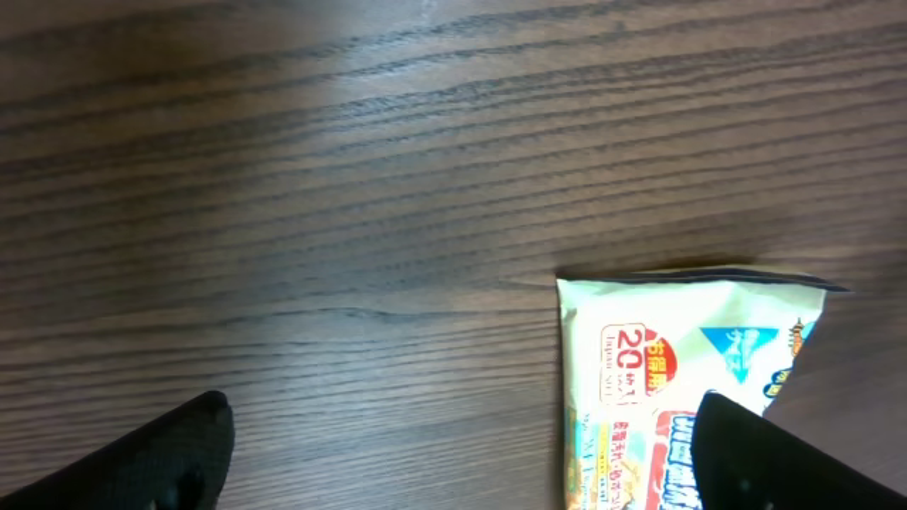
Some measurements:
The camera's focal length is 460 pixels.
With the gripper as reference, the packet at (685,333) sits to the right.
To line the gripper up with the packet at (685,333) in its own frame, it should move 10.8 cm to the right and 5.4 cm down.
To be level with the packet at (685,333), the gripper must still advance 10.5 cm.
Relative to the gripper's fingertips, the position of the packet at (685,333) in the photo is higher.
